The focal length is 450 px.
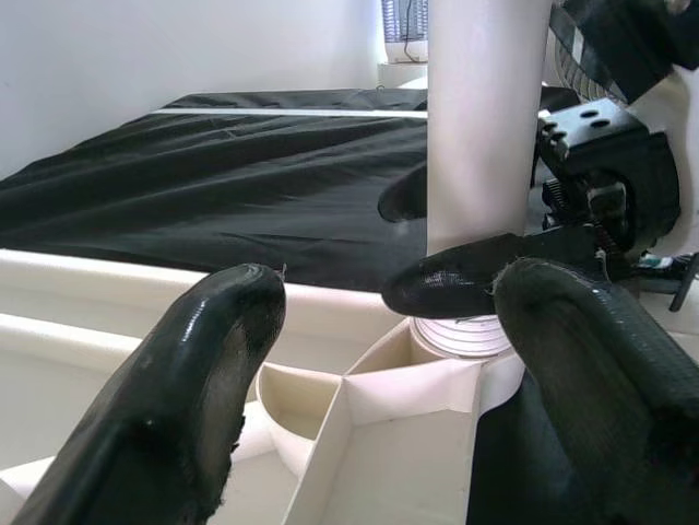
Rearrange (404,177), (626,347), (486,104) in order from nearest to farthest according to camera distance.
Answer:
(626,347) < (486,104) < (404,177)

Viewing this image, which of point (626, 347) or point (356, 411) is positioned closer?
point (626, 347)

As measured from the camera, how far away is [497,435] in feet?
0.607

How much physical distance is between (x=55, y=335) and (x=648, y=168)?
0.856 feet

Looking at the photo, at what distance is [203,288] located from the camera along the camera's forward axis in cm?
7.8

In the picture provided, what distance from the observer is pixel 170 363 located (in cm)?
6.2

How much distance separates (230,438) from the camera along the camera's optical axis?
0.240ft

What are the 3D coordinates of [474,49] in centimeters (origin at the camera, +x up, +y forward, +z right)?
(5.9, 12.4, 3.4)

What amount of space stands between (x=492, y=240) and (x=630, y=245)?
0.048 metres

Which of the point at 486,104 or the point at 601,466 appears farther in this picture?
the point at 486,104

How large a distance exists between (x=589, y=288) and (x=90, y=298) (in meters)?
0.256

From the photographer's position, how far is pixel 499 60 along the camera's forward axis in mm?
124

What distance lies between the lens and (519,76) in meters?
0.127

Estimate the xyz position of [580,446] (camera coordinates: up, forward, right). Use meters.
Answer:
(-0.030, 0.071, 0.037)

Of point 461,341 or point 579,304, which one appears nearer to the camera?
point 579,304

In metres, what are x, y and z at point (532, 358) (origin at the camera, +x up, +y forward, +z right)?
(-0.019, 0.088, 0.036)

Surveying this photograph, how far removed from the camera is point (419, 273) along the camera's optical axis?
14.9 cm

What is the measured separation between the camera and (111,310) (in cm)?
23.7

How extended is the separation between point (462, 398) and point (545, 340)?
0.318 feet

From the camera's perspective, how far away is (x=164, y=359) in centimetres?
6.2

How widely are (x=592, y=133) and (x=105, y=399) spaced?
0.499 ft

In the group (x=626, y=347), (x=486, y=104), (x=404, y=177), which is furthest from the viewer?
(x=404, y=177)

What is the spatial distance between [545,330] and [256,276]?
56 mm
